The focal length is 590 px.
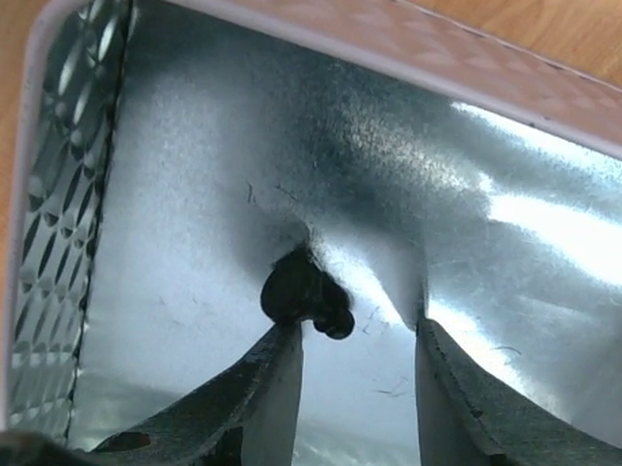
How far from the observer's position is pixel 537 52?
0.117 m

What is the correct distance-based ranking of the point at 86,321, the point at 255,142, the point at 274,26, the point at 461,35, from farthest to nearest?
1. the point at 86,321
2. the point at 255,142
3. the point at 461,35
4. the point at 274,26

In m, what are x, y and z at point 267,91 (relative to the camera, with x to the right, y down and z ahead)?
(-0.008, -0.028, 0.120)

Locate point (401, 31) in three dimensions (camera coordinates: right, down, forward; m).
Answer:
(0.013, -0.028, 0.083)

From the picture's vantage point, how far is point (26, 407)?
0.125 meters

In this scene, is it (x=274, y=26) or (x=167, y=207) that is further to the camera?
(x=167, y=207)

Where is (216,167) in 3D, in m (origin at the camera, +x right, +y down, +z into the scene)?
(-0.020, -0.014, 0.130)

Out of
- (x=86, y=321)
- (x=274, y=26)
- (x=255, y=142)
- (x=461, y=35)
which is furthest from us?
(x=86, y=321)

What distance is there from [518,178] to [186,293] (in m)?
0.085

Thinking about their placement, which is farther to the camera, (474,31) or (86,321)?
(86,321)

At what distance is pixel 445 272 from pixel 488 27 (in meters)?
0.058

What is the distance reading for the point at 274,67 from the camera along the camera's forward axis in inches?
4.63

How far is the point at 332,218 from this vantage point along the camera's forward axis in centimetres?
13.6

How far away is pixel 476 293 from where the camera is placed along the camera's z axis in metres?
0.147

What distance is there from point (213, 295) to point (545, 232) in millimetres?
83

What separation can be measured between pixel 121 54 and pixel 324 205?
0.168ft

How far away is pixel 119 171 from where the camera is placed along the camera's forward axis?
5.16 inches

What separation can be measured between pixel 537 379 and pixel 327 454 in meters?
0.070

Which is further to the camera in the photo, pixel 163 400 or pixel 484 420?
pixel 163 400

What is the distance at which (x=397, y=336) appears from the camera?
156 millimetres

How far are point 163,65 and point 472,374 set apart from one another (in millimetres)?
83

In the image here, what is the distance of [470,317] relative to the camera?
0.499ft

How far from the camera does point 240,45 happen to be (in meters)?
0.115
